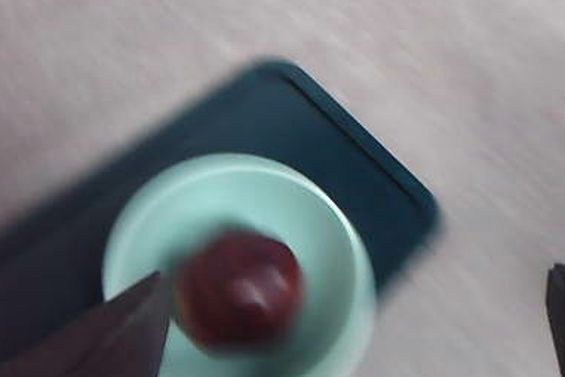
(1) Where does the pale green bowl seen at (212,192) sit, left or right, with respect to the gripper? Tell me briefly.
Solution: To center on the pale green bowl seen at (212,192), the arm must translate left.
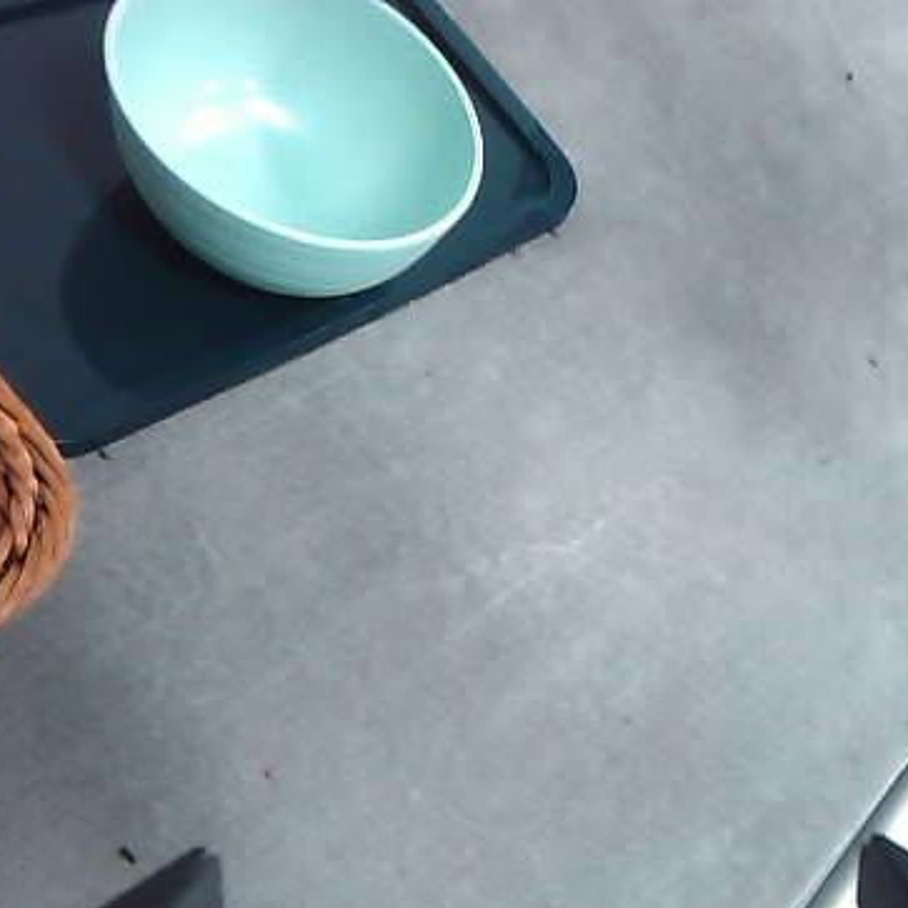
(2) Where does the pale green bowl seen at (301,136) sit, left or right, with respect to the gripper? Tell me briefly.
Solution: To center on the pale green bowl seen at (301,136), the arm must translate left.
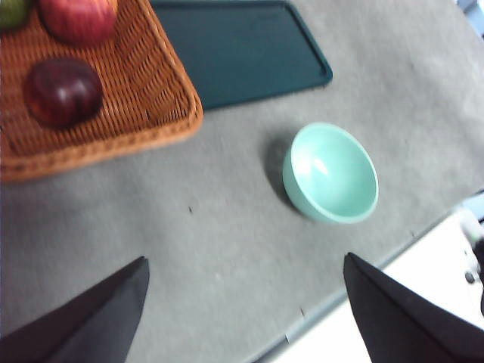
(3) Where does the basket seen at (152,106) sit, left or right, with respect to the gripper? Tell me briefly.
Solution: To center on the basket seen at (152,106), the arm must translate left.
